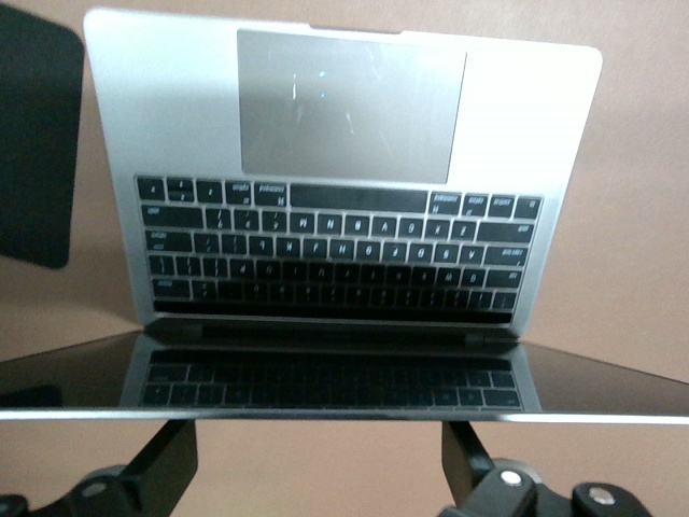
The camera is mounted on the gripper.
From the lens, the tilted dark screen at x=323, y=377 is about 8 inches away.
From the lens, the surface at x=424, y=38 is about 10 inches away.
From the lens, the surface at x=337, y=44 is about 10 inches away.
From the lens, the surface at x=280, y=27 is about 9 inches away.
